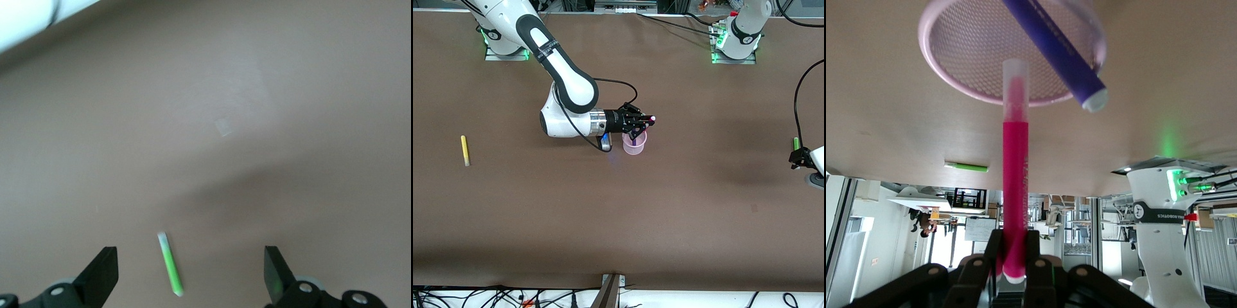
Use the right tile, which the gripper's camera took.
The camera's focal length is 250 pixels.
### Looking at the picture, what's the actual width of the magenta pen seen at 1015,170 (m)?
0.014

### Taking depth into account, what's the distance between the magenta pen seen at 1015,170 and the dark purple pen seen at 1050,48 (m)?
0.065

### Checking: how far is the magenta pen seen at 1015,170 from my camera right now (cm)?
13.7

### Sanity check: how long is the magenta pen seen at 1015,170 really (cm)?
12.5

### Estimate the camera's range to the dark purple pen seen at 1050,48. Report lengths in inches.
4.7

